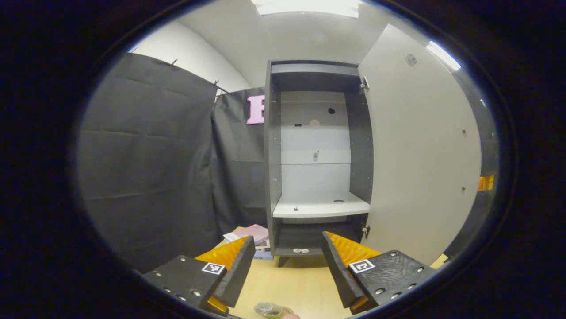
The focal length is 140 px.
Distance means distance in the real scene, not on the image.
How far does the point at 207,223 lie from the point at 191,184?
1.314 ft

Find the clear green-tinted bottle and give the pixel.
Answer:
(267, 309)

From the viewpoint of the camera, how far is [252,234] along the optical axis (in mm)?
698

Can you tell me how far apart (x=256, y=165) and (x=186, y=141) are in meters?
0.616

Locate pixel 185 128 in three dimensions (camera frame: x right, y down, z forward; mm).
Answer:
(-767, -304, 907)

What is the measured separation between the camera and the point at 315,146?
0.742 m

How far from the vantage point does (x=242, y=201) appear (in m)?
1.088

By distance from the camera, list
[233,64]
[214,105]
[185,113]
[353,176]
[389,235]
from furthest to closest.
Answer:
[233,64], [214,105], [185,113], [353,176], [389,235]

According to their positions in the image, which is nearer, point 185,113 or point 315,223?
point 315,223

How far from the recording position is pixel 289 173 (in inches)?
29.78

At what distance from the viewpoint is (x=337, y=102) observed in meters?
0.730

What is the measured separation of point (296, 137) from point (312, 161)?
0.167 metres

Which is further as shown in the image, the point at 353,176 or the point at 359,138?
the point at 353,176

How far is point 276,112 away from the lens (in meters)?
0.603

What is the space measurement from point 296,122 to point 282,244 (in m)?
0.706

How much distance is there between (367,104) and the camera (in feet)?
1.457

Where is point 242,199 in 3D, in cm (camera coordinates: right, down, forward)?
(-32.3, 34.8, 108.8)

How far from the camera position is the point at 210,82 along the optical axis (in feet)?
3.744
